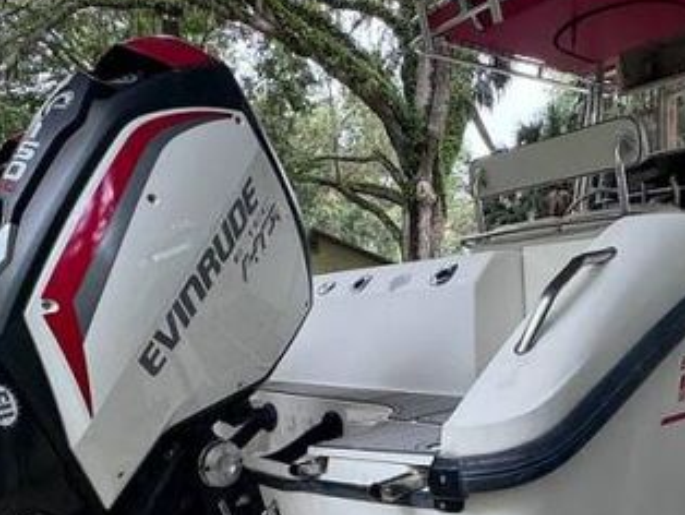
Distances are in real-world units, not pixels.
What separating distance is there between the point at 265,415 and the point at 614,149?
157 cm

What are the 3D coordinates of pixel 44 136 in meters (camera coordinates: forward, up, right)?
(1.41, 0.22, -0.57)

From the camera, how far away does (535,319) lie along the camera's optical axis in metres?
1.48

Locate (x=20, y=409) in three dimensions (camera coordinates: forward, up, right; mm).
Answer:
(1189, -261, -556)

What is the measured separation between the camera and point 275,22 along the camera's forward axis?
7.52m

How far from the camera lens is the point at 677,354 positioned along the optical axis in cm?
159

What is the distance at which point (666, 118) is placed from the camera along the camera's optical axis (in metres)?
4.01

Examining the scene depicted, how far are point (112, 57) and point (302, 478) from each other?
946 millimetres

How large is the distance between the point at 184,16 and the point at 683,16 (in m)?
5.20

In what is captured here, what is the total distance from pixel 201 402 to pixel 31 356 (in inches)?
14.2

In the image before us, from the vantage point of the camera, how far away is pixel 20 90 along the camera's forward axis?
23.8ft

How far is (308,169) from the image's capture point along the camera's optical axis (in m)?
11.0

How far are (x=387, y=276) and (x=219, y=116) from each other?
3.31 feet

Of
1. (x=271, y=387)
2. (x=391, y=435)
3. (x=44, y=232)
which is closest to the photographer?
(x=44, y=232)

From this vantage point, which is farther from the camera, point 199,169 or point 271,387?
point 271,387

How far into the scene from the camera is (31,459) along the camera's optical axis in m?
1.19

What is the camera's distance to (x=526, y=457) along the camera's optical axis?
1.25 m

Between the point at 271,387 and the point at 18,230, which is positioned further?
the point at 271,387

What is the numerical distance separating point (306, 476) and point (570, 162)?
1.70 m

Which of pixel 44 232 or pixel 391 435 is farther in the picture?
pixel 391 435

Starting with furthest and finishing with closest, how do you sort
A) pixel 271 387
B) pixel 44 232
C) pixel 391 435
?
pixel 271 387 > pixel 391 435 > pixel 44 232

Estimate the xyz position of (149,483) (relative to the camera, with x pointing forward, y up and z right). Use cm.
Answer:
(135, -44, -38)

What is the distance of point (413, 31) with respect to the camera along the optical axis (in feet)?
26.5
